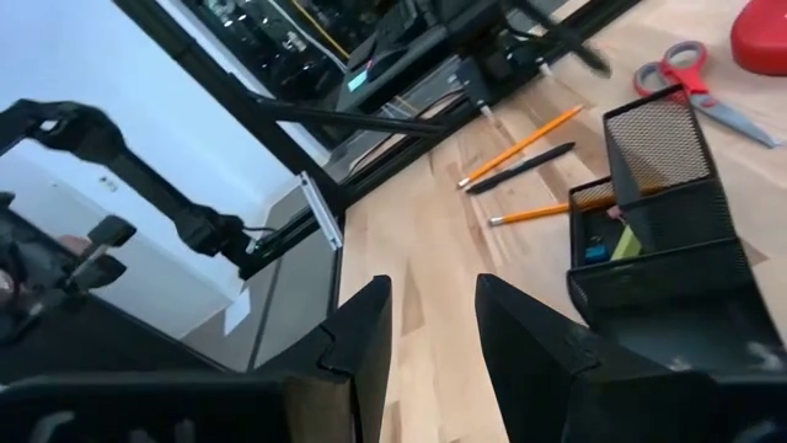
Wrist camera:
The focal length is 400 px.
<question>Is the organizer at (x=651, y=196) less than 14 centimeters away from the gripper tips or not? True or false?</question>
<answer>false</answer>
